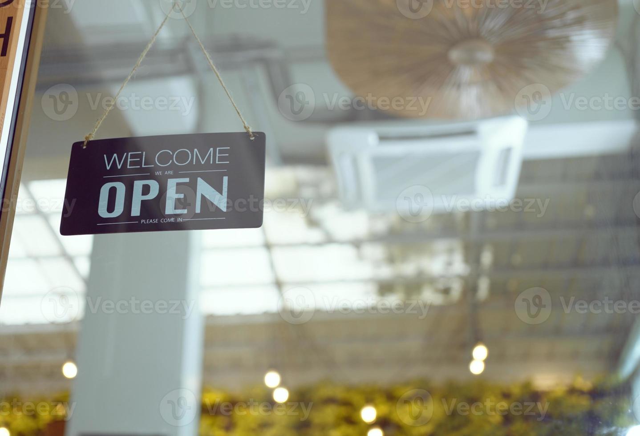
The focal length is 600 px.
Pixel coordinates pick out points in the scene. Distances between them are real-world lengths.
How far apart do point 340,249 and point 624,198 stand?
227cm

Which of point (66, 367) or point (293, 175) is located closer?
point (66, 367)

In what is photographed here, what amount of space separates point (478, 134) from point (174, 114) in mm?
1885

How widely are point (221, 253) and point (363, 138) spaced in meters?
1.03

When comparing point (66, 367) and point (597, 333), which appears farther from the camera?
point (597, 333)

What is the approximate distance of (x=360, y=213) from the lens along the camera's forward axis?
199 inches

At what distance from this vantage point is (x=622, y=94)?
11.4ft

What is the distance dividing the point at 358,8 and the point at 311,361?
3.00 m

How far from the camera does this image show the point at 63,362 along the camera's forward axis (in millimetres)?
2336

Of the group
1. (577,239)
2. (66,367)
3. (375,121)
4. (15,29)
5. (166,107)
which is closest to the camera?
(15,29)

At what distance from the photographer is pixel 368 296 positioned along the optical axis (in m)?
5.23

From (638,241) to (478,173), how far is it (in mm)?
1129

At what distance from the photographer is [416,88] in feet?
9.00

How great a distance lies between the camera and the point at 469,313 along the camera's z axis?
5398 mm

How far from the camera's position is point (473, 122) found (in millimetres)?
3068

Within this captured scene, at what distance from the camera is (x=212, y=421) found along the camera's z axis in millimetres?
3771

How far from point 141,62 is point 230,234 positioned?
804mm

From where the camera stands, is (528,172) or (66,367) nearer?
(66,367)

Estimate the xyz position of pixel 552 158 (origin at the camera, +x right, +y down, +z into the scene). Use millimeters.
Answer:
(1539, -394, 3947)

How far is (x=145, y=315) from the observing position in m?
2.43

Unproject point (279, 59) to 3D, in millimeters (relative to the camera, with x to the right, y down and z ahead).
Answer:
(-226, -882, 3311)

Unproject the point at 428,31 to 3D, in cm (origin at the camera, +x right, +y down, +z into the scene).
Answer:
(45, -78, 250)

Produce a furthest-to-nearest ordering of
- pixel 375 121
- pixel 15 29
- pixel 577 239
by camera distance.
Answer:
pixel 577 239 → pixel 375 121 → pixel 15 29
